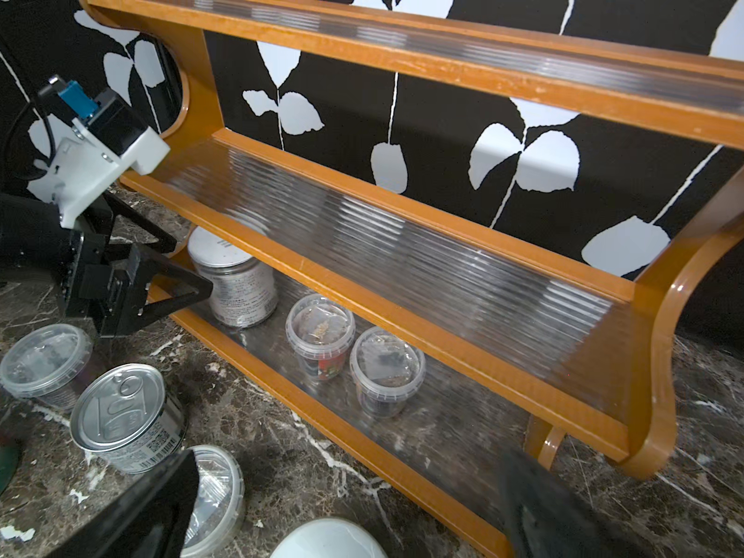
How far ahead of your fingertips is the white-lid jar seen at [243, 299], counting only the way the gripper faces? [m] roughly 0.242 meters
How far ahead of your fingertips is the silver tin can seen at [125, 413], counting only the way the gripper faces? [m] roughly 0.133 meters
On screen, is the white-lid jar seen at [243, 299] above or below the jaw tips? above
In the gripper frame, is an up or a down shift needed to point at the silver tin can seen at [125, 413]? down
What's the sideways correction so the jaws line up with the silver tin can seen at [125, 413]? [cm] 19.2 centimeters left
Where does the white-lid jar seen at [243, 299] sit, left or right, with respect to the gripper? left
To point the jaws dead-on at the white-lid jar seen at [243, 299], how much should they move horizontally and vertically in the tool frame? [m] 0.114 meters left and 0.079 meters down
